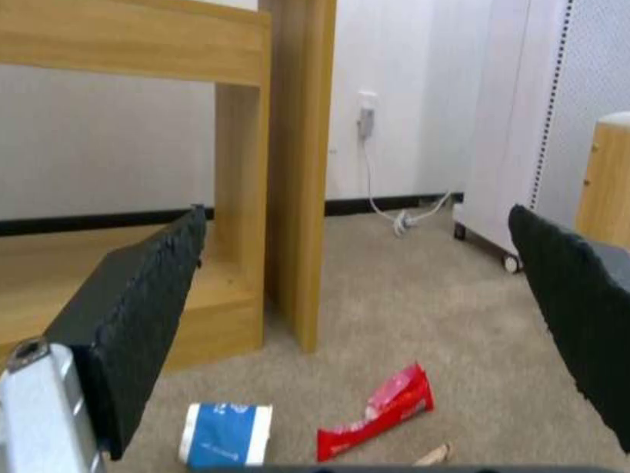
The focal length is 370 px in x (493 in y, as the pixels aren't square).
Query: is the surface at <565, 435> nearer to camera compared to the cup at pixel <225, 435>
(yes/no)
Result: No.
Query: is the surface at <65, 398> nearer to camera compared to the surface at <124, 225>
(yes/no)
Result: Yes.
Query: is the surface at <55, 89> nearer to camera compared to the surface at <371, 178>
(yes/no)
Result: Yes.
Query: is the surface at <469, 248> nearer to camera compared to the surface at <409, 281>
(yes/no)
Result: No.
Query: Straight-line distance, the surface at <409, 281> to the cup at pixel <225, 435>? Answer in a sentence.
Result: Going straight from the surface at <409, 281> to the cup at pixel <225, 435> covers 75.1 centimeters.
